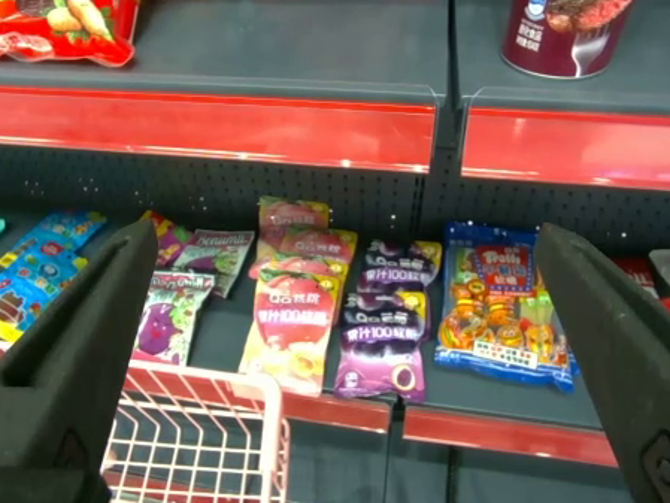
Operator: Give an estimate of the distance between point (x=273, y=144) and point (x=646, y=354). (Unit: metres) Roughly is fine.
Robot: The distance is about 0.25 m.
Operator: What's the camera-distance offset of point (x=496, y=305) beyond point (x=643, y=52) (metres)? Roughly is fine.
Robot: Point (x=496, y=305) is 0.32 m farther back.
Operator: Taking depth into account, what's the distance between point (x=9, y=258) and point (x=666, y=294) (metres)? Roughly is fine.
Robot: Just about 0.95 m.
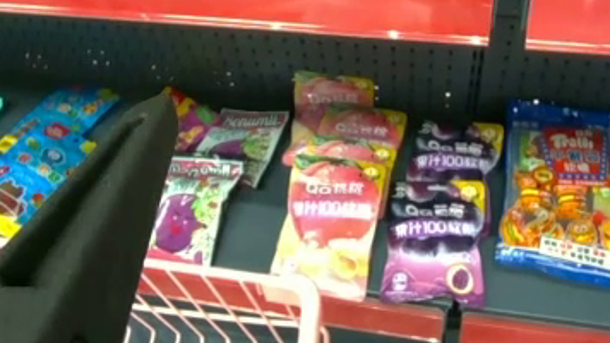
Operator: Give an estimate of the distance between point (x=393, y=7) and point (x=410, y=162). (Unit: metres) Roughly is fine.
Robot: The distance is about 0.40 m.
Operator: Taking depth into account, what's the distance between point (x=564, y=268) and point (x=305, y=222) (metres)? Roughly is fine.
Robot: Just about 0.28 m.
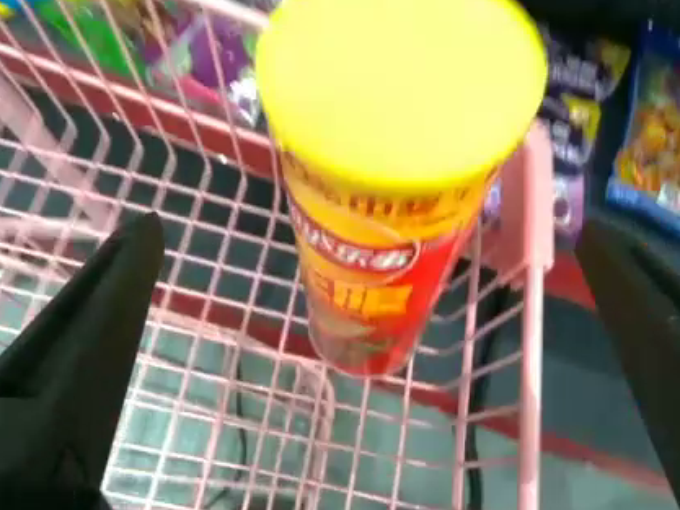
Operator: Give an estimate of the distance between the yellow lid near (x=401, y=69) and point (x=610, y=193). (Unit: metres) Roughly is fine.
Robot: The distance is about 0.41 m.
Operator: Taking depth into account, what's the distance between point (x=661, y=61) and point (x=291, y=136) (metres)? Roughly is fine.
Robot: Just about 0.55 m.
